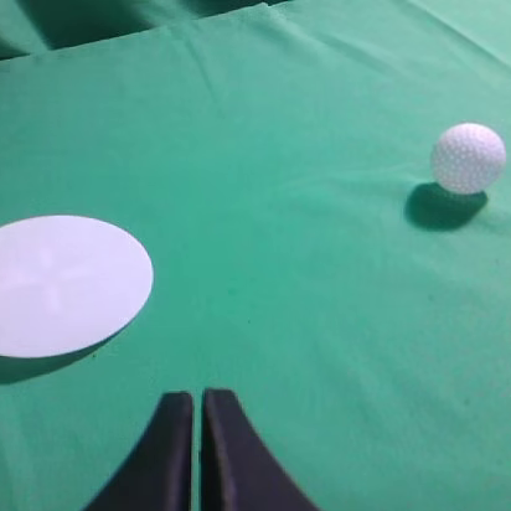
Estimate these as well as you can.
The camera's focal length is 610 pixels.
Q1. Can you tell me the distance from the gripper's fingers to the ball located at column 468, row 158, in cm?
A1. 29.4 cm

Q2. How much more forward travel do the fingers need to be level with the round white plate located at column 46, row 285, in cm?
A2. 22.1 cm

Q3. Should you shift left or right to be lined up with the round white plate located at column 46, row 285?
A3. Left

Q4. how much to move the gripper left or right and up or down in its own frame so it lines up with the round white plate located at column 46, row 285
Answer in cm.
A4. Left 8.5 cm, then down 5.7 cm

